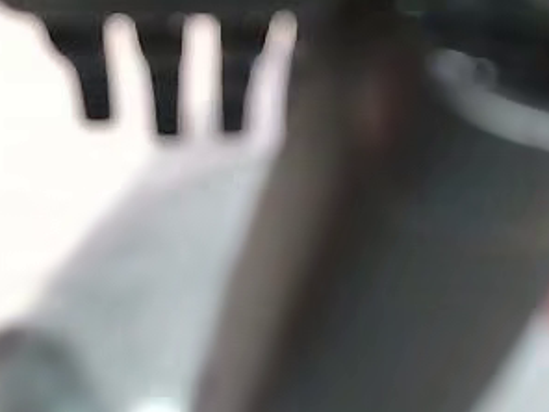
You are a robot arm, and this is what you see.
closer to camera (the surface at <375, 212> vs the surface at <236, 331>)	the surface at <375, 212>
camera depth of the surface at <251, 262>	3.0 inches
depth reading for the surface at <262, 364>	2.9 inches
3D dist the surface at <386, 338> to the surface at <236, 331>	0.9 inches
